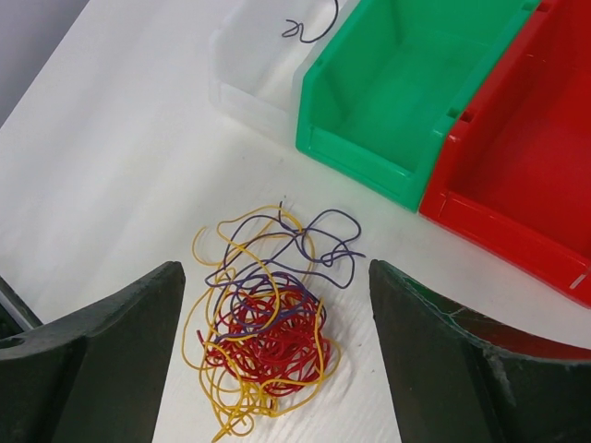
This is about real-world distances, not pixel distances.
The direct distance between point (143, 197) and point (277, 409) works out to 10.6 in.
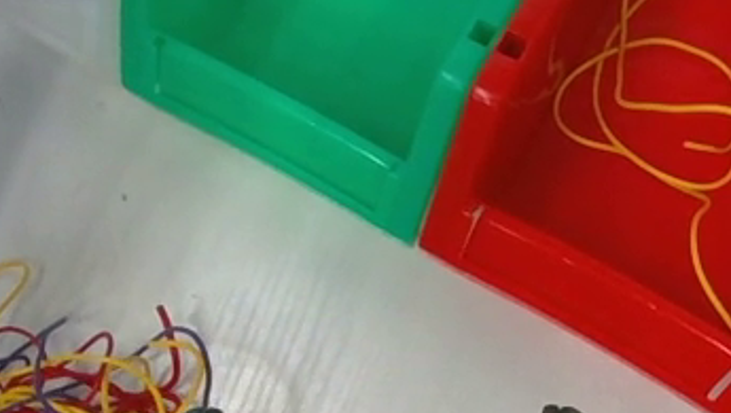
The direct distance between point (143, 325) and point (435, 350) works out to 4.3 in.
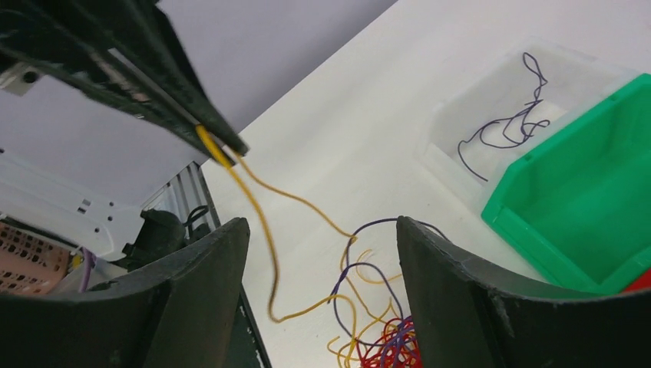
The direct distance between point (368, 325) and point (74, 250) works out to 26.7 in.
